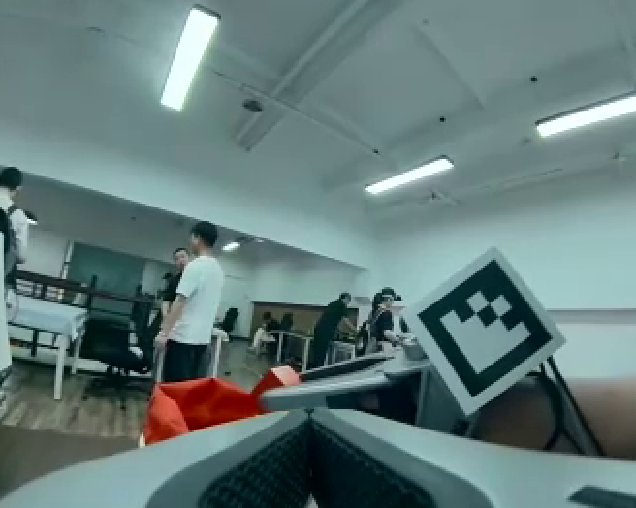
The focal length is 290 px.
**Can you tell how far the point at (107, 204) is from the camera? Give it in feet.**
13.6 feet

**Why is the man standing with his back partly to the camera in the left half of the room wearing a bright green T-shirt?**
His T-shirt is white, not green.

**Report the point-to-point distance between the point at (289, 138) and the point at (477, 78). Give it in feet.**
7.9 feet

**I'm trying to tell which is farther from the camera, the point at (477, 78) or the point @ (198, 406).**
The point at (477, 78)

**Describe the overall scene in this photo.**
The photo shows a large indoor room with pale walls and long lights on the ceiling. Several people are standing around, with tables and chairs behind them. Parts of a gripper fill the bottom edge of the view.

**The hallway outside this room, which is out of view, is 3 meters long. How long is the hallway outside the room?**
3 meters

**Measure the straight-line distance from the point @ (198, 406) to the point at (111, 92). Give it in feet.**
14.3 feet

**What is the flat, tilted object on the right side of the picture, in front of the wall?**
It is a square black-and-white marker with a blocky pattern.

